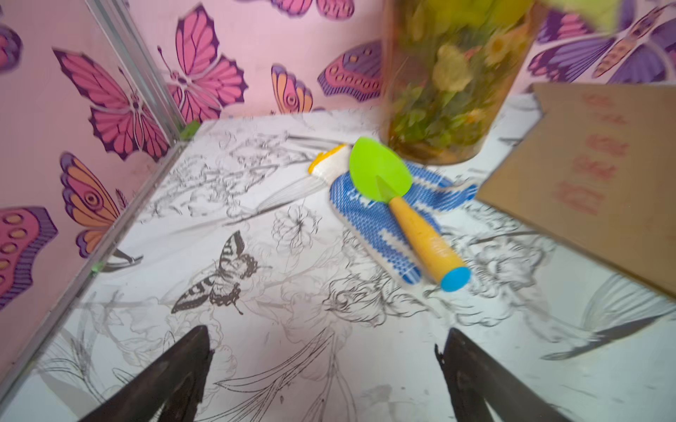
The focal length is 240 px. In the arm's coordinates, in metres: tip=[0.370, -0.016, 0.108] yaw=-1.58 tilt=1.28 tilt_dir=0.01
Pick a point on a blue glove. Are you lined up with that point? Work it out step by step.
Blue glove: pixel (433, 194)
Spot straight below the gripper: (339, 397)
Error right in the picture ≈ 0.117 m
Error up in the picture ≈ 0.175 m
Picture right, in the arm's axes = (cos(yaw), sin(yaw)) = (cos(-1.58), sin(-1.58)) = (-0.009, -1.000)
Picture up, in the arm's axes = (-sin(yaw), cos(yaw)) = (1.000, -0.009)
Move = error right * picture right + error up * picture up = 0.117 * (-0.009, -1.000) + 0.175 * (1.000, -0.009) = (0.174, -0.119) m
New position = tip + move = (0.370, -0.016) + (0.174, -0.119) = (0.544, -0.135) m
Distance to move = sqrt(0.174^2 + (-0.119)^2) = 0.211 m
Lined up (within 0.02 m)? 0.211 >= 0.02, so no
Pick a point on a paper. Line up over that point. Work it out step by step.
Paper: pixel (588, 176)
Spot straight below the gripper: (339, 397)
Error right in the picture ≈ 0.299 m
Error up in the picture ≈ 0.187 m
Picture right, in the arm's axes = (cos(yaw), sin(yaw)) = (cos(-1.58), sin(-1.58)) = (-0.009, -1.000)
Picture up, in the arm's axes = (-sin(yaw), cos(yaw)) = (1.000, -0.009)
Move = error right * picture right + error up * picture up = 0.299 * (-0.009, -1.000) + 0.187 * (1.000, -0.009) = (0.184, -0.301) m
New position = tip + move = (0.370, -0.016) + (0.184, -0.301) = (0.554, -0.317) m
Distance to move = sqrt(0.184^2 + (-0.301)^2) = 0.353 m
Lined up before the move (within 0.02 m)? 0.353 >= 0.02, so no
